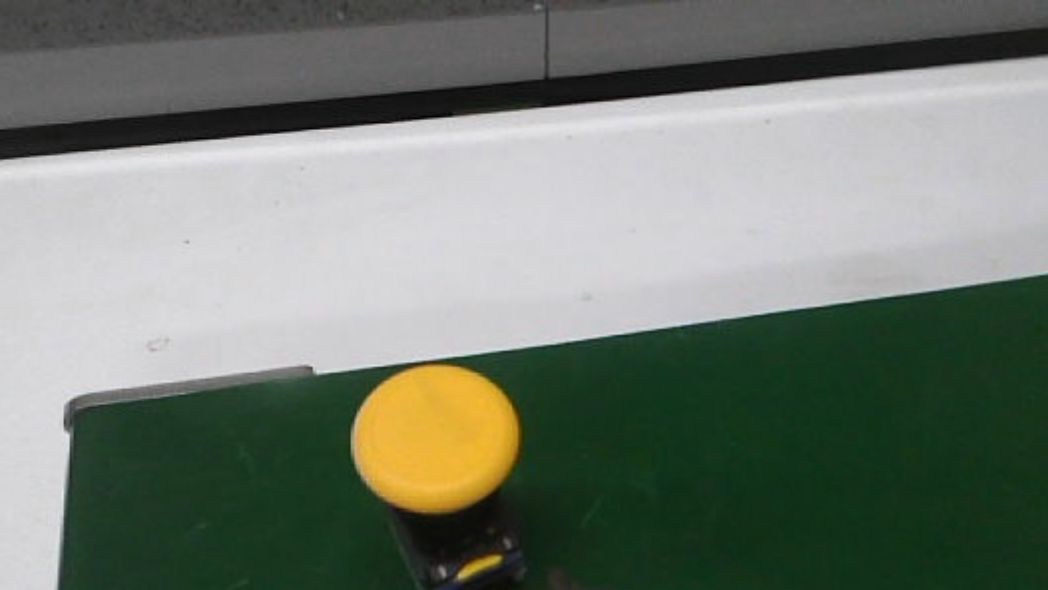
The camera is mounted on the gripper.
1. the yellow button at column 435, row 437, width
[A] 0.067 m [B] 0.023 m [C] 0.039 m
[C]
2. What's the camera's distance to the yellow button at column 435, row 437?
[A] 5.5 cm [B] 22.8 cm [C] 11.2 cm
[B]
